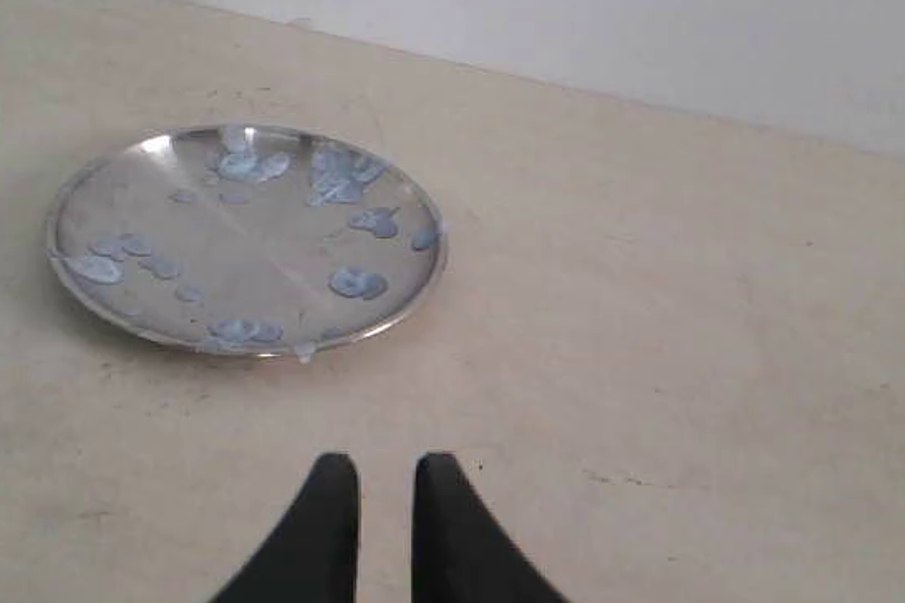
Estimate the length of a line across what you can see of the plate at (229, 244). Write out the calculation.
True span ≈ 20.0 cm
Opposite edges: (48, 225), (444, 256)
Span in the image = √((444 − 48)² + (256 − 225)²) = 397 px
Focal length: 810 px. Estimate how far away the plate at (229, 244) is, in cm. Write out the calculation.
Depth = focal length × true span ÷ span in the image = 810 × 20.0 ÷ 397 = 40.8 cm
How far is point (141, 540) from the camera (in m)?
0.29
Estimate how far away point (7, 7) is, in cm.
64.4
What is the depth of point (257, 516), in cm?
30.6
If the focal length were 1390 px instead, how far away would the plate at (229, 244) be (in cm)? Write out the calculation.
Depth = focal length × true span ÷ span in the image = 1390 × 20.0 ÷ 397 = 70.0 cm
